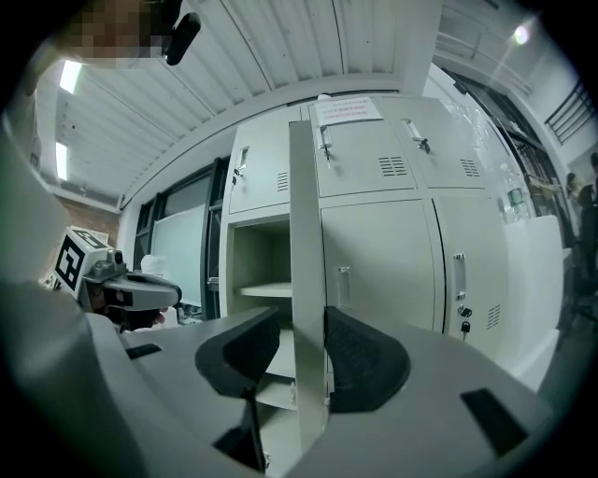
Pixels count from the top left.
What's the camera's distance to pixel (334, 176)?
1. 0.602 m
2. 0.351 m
2. 0.351 m
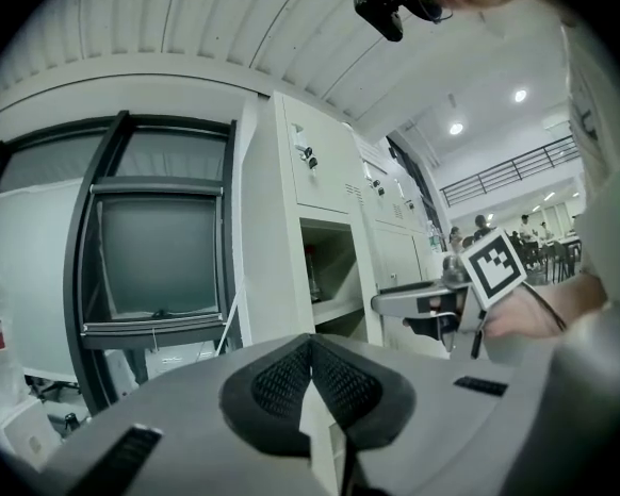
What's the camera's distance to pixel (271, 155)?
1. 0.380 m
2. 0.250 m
1. 0.380 m
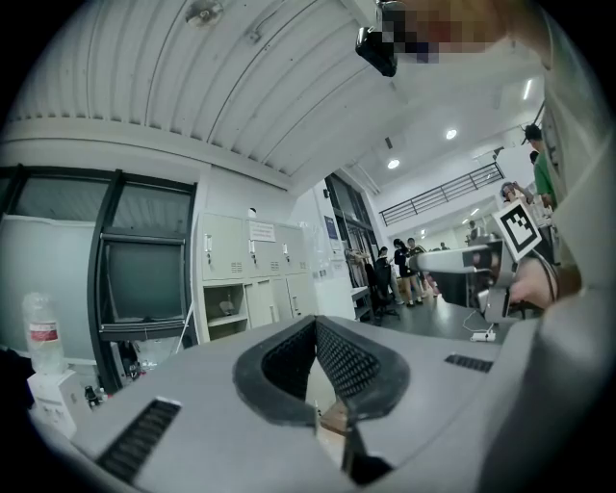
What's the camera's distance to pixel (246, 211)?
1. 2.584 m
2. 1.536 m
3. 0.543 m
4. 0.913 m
2. 1.536 m
